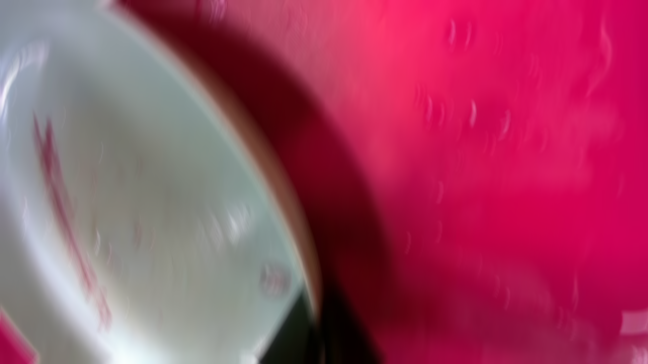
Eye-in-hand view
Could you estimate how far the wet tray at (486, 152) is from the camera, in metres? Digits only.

0.069

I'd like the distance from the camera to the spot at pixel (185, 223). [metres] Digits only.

0.113

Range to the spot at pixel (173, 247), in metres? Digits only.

0.120

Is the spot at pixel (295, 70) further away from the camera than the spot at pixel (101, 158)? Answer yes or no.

No

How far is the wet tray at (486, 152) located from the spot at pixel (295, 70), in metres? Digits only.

0.047

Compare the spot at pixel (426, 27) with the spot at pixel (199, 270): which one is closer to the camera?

spot at pixel (426, 27)

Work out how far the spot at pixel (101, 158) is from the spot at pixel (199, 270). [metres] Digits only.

0.056

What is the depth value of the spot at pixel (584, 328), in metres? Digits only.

0.072

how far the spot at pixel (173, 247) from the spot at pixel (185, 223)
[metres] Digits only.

0.014

